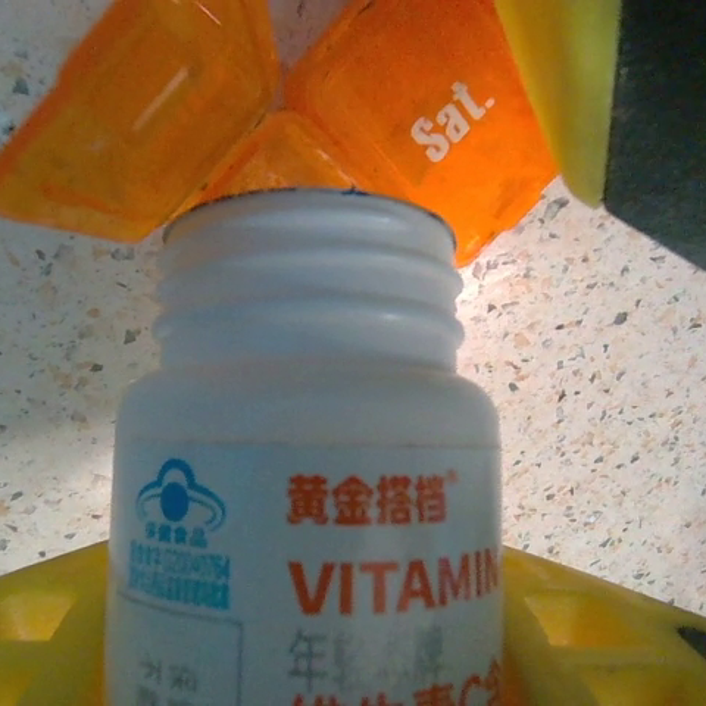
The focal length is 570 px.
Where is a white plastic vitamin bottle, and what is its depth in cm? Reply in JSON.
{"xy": [306, 540], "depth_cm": 5.1}
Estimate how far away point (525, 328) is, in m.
0.130
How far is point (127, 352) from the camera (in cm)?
10.8
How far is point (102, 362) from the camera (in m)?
0.107
